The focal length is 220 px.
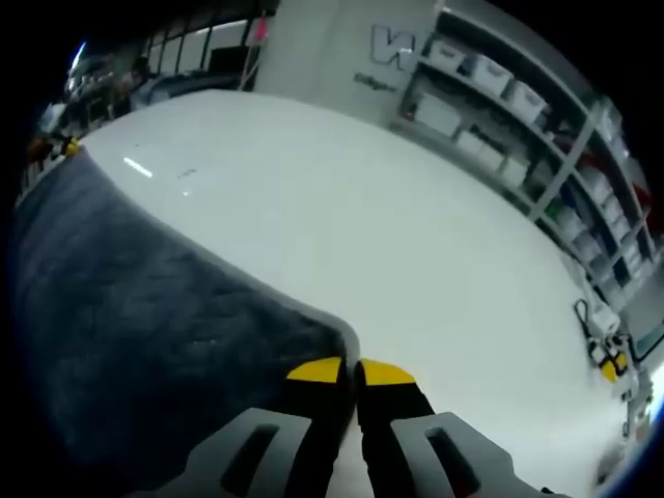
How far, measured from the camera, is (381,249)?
0.201 meters

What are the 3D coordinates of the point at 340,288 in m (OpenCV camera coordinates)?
(-0.003, 0.022, 0.158)

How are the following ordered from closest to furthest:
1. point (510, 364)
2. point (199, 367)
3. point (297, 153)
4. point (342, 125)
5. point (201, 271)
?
point (199, 367)
point (201, 271)
point (510, 364)
point (297, 153)
point (342, 125)

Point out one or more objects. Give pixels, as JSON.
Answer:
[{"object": "towel", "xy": [134, 311]}]

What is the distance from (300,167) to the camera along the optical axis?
0.264m

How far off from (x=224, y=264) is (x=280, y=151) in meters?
0.214

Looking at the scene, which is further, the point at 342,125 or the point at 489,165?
the point at 489,165

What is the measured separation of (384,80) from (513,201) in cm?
189.3

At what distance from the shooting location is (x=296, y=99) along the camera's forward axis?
196.5cm

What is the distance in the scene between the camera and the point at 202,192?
0.592 feet

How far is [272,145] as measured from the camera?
29.2 centimetres

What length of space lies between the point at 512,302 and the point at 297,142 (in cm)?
39.6

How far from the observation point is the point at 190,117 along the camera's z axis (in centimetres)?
32.6

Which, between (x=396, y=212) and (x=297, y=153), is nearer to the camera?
(x=396, y=212)

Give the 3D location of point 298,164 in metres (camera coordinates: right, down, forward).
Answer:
(-0.062, -0.125, 0.268)

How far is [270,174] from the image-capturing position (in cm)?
23.2

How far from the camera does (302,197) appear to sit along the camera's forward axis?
218 mm

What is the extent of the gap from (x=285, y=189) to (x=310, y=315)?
14.6 cm
